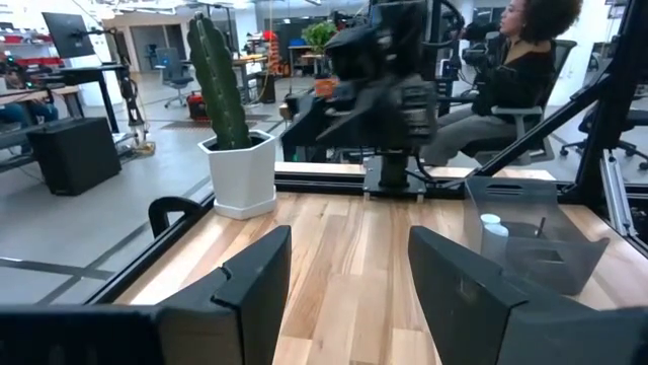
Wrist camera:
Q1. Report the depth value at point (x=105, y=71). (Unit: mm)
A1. 3666mm from the camera.

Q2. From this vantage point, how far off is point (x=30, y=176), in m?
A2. Point (x=30, y=176) sits about 3.317m away.

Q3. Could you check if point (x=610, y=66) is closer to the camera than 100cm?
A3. yes

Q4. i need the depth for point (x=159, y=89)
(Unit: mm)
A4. I'd estimate 5308mm.

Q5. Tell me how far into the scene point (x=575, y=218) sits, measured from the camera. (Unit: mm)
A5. Maybe 592mm.

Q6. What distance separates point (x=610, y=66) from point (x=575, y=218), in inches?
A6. 10.4in or so.

